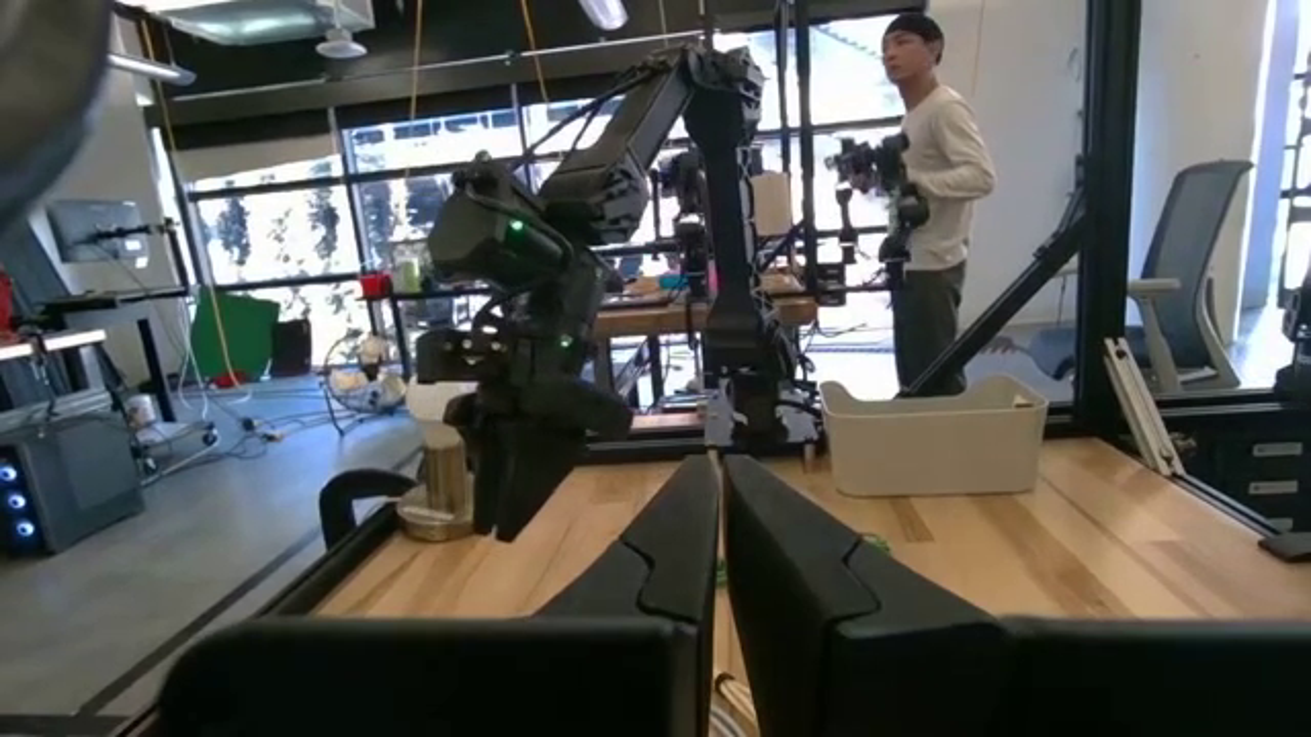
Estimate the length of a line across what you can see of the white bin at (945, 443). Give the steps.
Physical span ≈ 18.3 cm
Edge pixels: (828, 442), (1041, 432)
Span in pixels = sqrt((1041 - 828)^2 + (442 - 432)^2) = 213 px
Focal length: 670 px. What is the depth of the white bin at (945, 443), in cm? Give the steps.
Distance from the camera = focal length * physical span / span in pixels = 670 * 18.3 / 213 = 57.6 cm
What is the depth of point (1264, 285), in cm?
318.5
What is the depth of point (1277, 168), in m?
3.102
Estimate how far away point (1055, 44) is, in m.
3.389
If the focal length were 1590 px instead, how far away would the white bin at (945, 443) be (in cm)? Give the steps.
Distance from the camera = focal length * physical span / span in pixels = 1590 * 18.3 / 213 = 136.6 cm
